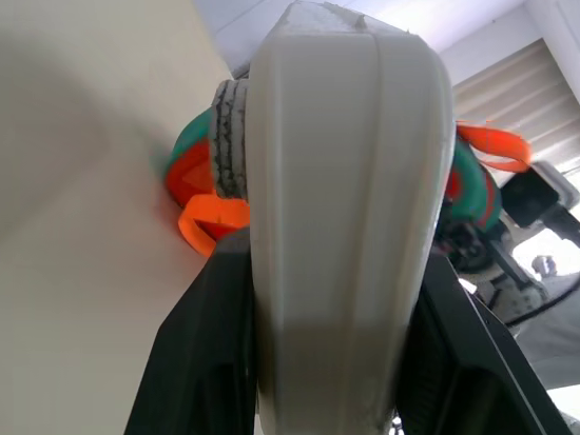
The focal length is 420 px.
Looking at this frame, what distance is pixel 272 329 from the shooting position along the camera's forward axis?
0.064m

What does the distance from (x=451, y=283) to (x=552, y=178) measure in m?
0.278

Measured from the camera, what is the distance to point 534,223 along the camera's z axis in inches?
11.78

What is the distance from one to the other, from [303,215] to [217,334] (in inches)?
0.79

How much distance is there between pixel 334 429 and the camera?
0.076 m

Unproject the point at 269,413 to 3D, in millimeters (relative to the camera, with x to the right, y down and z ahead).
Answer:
(-4, 36, 76)

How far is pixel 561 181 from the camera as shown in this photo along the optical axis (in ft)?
0.963

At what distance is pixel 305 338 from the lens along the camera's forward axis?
64 mm

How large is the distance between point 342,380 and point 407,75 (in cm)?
4.8

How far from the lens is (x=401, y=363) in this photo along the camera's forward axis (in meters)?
0.068

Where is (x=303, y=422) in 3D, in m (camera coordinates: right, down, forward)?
(0.002, 0.037, 0.075)

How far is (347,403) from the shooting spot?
0.072m

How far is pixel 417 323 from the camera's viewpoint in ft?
0.210

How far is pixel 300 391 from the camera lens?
0.070 metres

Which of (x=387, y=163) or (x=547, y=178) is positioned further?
(x=547, y=178)

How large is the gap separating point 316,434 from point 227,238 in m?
0.040

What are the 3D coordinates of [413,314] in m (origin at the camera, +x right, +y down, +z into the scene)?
(0.019, 0.015, 0.065)

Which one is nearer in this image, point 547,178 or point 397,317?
point 397,317

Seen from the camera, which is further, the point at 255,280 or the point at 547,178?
the point at 547,178

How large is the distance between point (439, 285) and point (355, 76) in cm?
3.6
